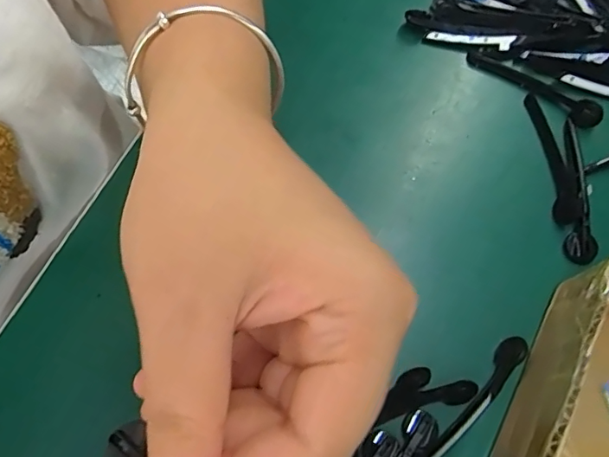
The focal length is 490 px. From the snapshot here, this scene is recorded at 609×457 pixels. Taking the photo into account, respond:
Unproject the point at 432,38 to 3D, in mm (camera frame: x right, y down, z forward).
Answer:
(71, -105, 274)

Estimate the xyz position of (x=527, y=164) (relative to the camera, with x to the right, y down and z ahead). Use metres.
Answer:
(0.112, -0.032, 0.248)

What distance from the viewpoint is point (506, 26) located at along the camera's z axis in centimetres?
26.7

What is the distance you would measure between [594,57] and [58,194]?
0.279 metres

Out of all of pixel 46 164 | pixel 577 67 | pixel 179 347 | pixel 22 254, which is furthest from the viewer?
pixel 577 67

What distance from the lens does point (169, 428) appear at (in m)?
0.113

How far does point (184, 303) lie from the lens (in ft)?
0.376

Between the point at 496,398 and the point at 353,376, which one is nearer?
the point at 353,376

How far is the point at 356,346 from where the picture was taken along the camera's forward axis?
4.58 inches

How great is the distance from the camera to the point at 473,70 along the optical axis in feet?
0.890

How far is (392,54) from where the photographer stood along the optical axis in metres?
0.281

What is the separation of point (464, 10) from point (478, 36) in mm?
19

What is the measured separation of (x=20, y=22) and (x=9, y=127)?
0.040m

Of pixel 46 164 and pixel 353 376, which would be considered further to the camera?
pixel 46 164

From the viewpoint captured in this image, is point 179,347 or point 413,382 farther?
point 413,382

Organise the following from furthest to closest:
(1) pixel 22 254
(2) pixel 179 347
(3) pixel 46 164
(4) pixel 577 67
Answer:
(4) pixel 577 67
(1) pixel 22 254
(3) pixel 46 164
(2) pixel 179 347

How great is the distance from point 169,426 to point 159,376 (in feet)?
0.037

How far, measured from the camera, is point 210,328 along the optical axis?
0.374 feet

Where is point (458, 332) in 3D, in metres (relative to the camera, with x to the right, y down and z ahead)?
(0.069, 0.047, 0.224)

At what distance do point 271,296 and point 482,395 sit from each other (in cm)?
13.7

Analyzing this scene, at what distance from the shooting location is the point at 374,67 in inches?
11.04

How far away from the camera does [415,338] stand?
223 mm

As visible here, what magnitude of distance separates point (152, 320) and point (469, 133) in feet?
0.651
